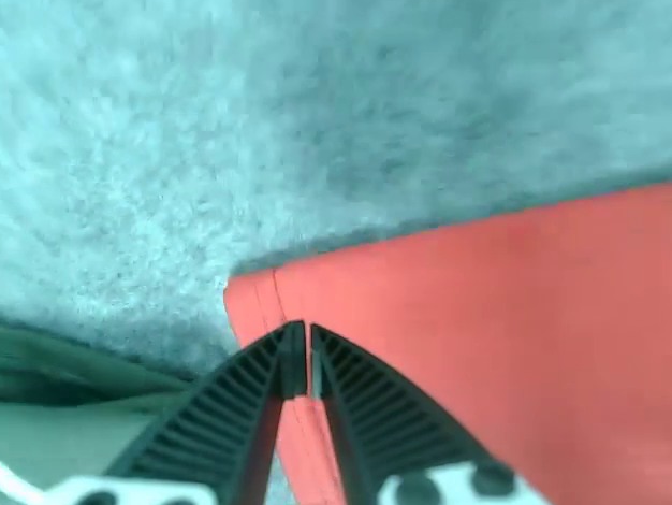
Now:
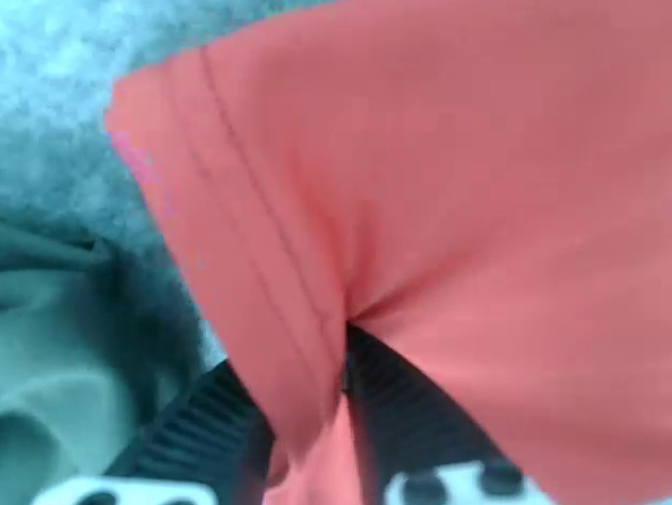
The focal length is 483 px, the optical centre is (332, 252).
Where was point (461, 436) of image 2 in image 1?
on the gripper
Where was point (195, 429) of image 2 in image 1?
on the gripper
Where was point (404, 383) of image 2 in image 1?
on the gripper
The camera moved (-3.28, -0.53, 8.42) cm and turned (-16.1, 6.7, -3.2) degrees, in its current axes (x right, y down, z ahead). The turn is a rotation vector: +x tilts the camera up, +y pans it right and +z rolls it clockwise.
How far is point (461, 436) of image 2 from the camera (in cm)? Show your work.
In image 1: it moves with the camera, so can't triangulate
Depth by eye: about 8.7 cm
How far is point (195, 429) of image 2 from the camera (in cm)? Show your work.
In image 1: it moves with the camera, so can't triangulate
Depth by eye: about 9.1 cm
